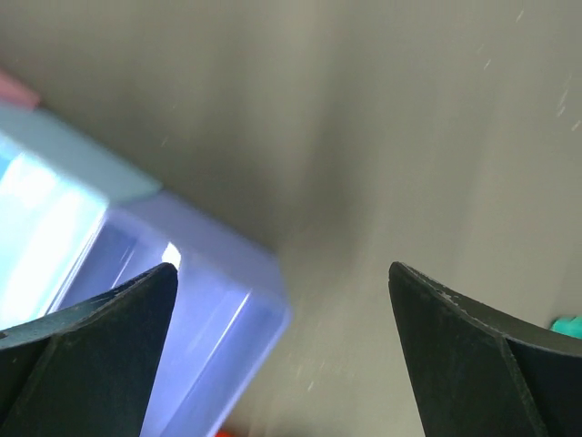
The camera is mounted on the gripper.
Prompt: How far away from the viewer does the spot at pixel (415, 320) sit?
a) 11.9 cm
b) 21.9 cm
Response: a

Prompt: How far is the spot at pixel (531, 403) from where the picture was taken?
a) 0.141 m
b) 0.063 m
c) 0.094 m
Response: b

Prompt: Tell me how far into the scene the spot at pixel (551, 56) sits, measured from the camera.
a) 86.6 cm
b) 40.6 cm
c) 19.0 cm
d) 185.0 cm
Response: c

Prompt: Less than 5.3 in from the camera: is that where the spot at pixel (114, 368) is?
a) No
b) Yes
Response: b

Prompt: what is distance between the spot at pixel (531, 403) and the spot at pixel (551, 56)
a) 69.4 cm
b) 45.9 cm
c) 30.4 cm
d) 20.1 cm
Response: d

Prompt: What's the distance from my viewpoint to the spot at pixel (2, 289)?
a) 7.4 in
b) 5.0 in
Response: a

